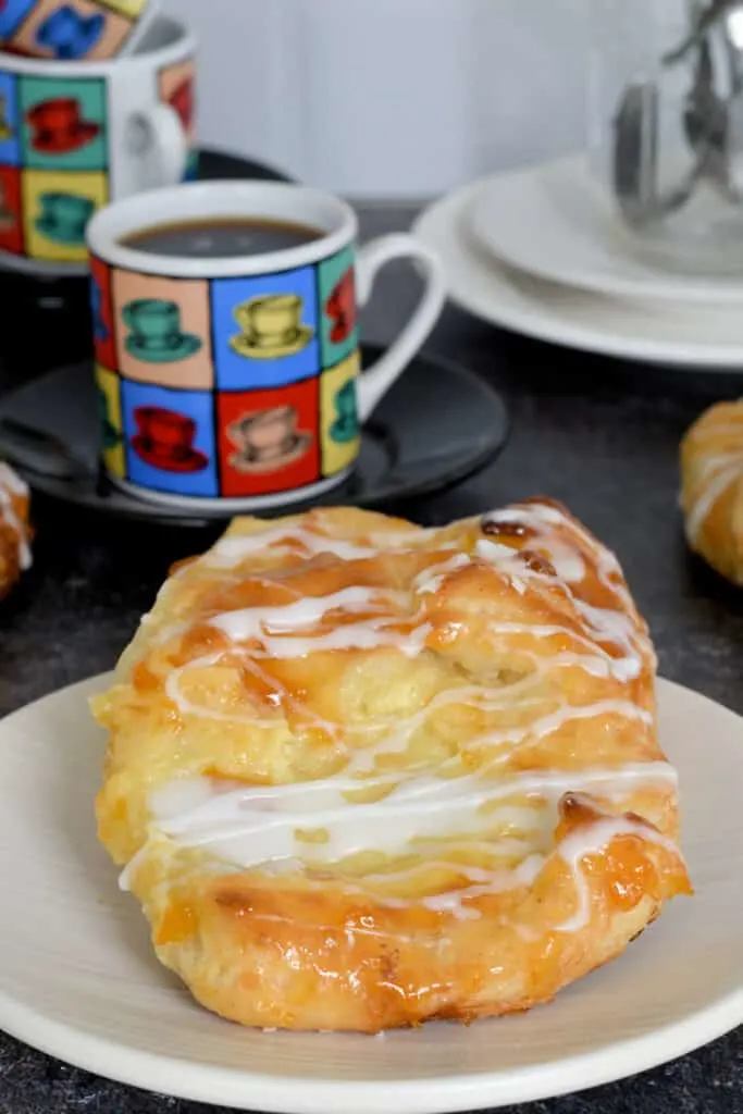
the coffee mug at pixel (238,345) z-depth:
23 in
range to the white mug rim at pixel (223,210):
25 in
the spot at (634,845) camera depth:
18 in
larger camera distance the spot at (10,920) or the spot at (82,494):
The spot at (82,494)
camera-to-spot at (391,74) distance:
32 in
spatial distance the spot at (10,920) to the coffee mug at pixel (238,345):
7 in
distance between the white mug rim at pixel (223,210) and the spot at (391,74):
8 in
